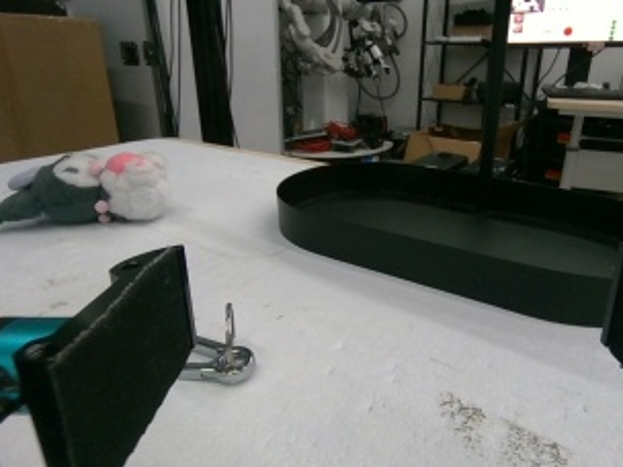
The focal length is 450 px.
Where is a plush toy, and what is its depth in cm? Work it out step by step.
Position in the image: (80, 189)
Edges: (12, 189), (166, 186)
Apparent span = sqrt((166 - 12)^2 + (189 - 186)^2) = 154 px
Physical span: about 12.3 cm
Distance from the camera = focal length * physical span / apparent span = 450 * 12.3 / 154 = 35.9 cm
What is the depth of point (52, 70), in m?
1.704
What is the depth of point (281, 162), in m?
0.561
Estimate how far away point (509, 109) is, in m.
2.855
